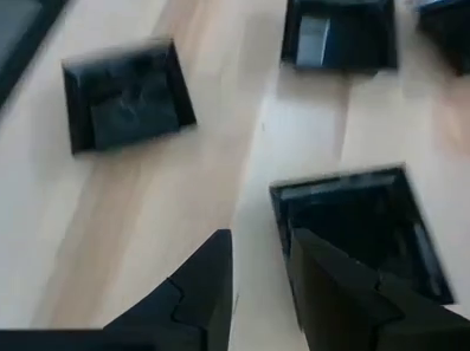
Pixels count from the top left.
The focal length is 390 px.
The real width of the square plate at [129, 99] is roughly 2.4 inches.
In this image, the depth of the square plate at [129, 99] is roughly 8.2 inches.
